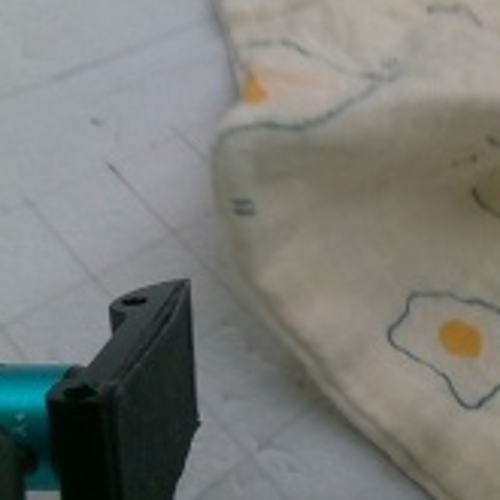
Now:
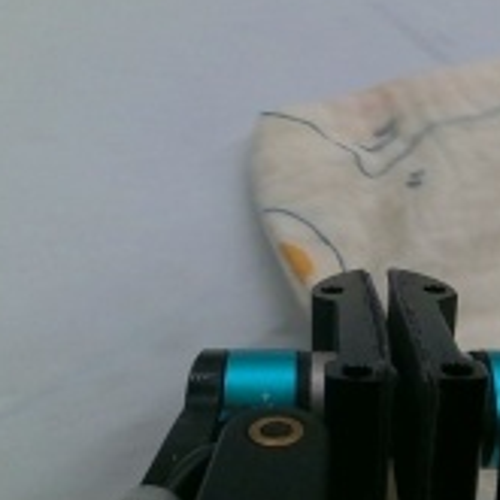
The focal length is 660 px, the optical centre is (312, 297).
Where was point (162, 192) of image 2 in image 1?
out of view
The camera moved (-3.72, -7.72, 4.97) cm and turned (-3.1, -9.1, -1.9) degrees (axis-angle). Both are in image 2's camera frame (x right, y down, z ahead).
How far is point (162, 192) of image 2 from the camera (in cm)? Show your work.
In image 1: out of view, so can't triangulate
Estimated depth ≈ 13.6 cm
